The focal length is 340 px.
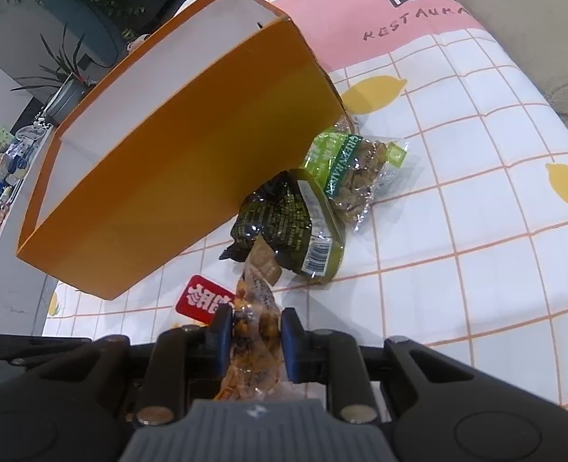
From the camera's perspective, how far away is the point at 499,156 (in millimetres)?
192

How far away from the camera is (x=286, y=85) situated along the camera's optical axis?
0.212m

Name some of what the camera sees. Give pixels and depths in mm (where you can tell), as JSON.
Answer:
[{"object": "clear nut packet", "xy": [254, 337]}, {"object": "tablecloth", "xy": [494, 222], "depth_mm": 177}]

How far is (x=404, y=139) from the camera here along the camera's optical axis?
0.778ft

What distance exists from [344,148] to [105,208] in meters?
0.176

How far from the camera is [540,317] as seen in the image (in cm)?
14.0

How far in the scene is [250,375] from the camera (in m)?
0.124

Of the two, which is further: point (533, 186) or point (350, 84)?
point (350, 84)

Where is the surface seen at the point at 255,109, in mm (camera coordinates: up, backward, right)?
(79, -218, -18)

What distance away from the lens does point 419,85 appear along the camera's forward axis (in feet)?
0.829

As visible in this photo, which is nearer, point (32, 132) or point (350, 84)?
point (350, 84)

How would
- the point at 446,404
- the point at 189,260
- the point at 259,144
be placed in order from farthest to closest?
the point at 189,260, the point at 259,144, the point at 446,404

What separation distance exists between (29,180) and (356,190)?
1729 millimetres

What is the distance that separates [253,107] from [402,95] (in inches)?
5.05

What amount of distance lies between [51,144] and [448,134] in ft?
1.404

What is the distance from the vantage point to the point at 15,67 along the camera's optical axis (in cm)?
150.9

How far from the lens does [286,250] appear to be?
0.200m

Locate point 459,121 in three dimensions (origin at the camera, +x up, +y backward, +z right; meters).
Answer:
(0.078, -0.219, 0.127)
